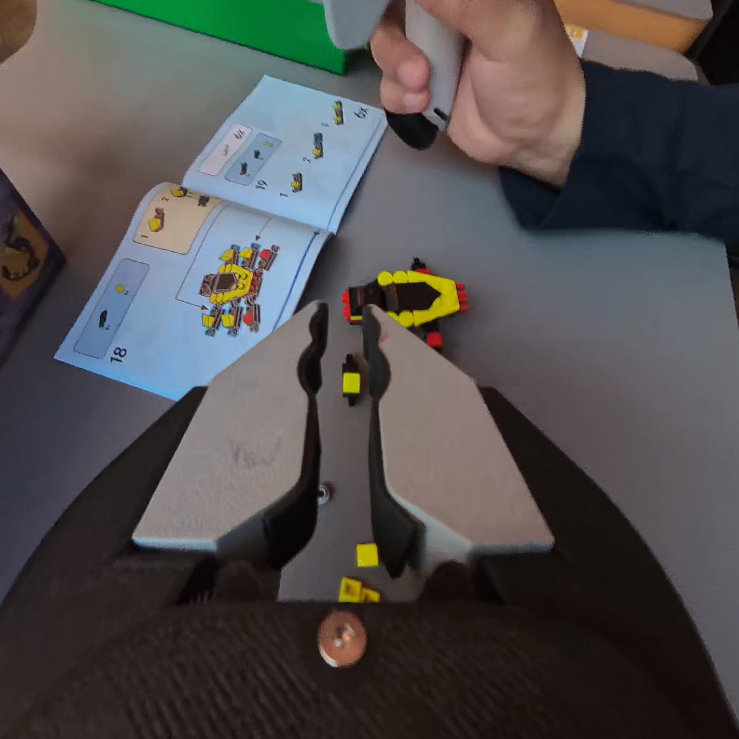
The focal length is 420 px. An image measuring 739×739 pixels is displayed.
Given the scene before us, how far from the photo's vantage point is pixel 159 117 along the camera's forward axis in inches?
10.83

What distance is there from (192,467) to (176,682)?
3.4cm

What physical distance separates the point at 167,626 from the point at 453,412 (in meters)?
0.061

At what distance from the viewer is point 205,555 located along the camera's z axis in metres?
0.063

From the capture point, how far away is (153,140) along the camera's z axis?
265 millimetres

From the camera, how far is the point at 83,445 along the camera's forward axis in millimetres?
183

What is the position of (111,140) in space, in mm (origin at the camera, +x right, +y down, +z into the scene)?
(-173, -154, 260)

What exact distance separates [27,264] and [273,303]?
119 millimetres

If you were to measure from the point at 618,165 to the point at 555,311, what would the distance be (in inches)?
3.64

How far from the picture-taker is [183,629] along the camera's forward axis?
5.1 cm

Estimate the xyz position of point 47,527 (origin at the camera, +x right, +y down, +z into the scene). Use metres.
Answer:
(-0.133, 0.064, 0.168)

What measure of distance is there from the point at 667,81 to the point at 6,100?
1.379 ft

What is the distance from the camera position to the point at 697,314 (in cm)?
26.7

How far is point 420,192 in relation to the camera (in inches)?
11.00

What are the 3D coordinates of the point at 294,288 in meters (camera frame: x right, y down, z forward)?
(-0.040, -0.043, 0.213)

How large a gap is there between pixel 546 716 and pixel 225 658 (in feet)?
0.116

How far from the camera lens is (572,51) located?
20.9 centimetres

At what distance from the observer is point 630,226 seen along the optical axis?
0.287 metres
